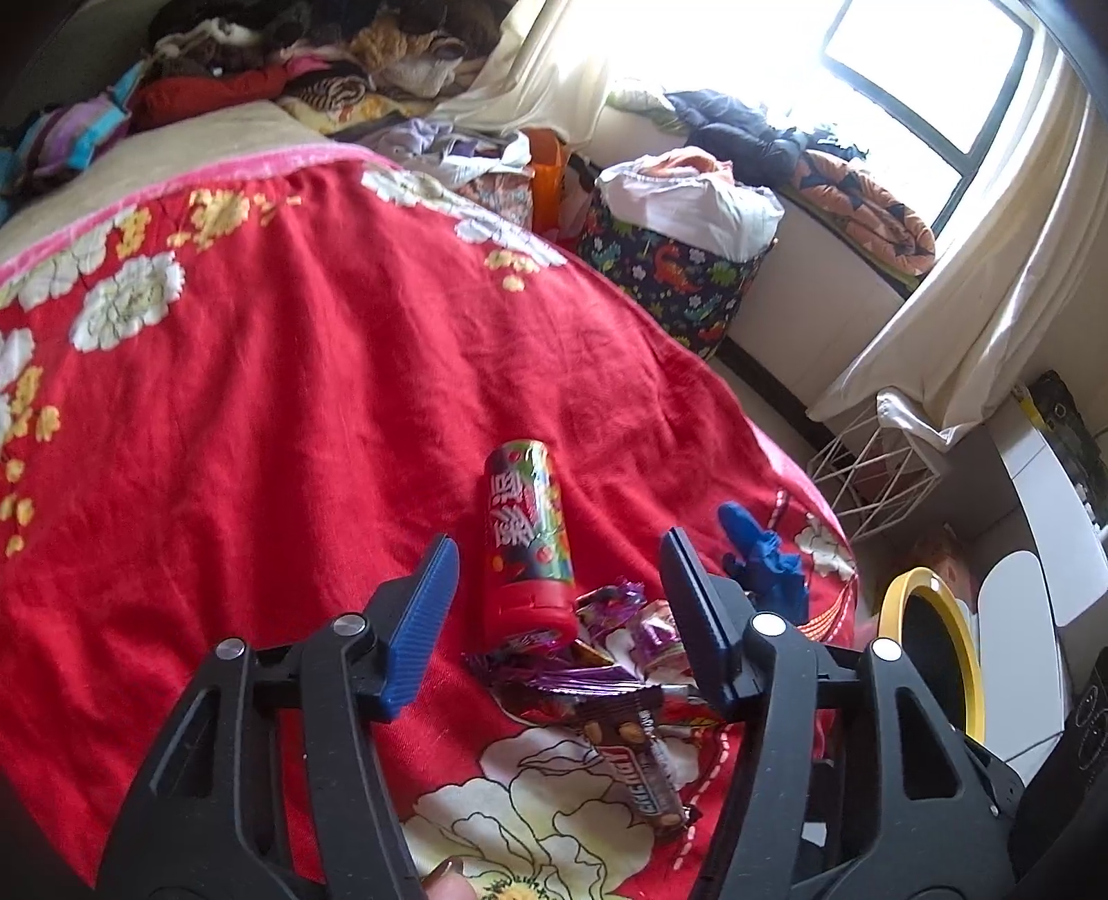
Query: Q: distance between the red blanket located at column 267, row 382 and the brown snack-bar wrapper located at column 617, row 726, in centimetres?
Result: 21.1 centimetres
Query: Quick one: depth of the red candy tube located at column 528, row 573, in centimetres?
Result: 14.6 centimetres
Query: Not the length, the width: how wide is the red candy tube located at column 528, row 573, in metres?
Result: 0.031 metres
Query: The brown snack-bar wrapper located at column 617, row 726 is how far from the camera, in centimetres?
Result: 12.2 centimetres
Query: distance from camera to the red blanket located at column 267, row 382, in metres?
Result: 0.172 metres
